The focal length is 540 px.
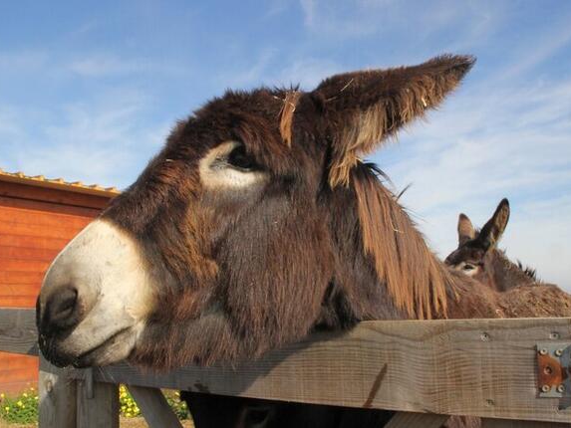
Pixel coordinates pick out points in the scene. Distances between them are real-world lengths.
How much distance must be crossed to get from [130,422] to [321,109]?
8502 mm

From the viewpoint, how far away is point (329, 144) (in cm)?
205

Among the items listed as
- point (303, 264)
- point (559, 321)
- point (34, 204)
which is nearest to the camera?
point (559, 321)

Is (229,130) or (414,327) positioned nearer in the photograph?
(414,327)

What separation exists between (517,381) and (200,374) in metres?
1.26

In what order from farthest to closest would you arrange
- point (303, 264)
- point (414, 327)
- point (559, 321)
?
point (303, 264) → point (414, 327) → point (559, 321)

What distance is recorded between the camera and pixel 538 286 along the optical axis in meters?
3.82

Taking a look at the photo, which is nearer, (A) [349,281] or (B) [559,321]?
(B) [559,321]

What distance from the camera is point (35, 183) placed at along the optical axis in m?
9.39

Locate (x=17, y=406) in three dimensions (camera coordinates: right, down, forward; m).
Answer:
(-4.51, 3.24, 9.14)

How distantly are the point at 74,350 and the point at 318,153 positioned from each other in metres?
1.07

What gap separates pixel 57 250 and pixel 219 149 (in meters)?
9.18

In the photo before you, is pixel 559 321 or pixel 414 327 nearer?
pixel 559 321

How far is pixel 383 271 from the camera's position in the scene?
2.08m

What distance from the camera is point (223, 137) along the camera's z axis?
198cm

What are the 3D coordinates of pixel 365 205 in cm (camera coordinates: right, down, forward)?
(31, -3, 213)

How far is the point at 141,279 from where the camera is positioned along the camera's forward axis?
5.71 ft

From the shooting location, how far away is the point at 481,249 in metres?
6.94

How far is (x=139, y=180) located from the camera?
2.01 meters

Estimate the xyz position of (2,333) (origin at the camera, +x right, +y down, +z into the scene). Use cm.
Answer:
(-169, 72, 324)

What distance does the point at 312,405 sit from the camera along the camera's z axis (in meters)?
2.30

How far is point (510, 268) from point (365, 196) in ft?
17.7

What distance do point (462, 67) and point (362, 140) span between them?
429mm
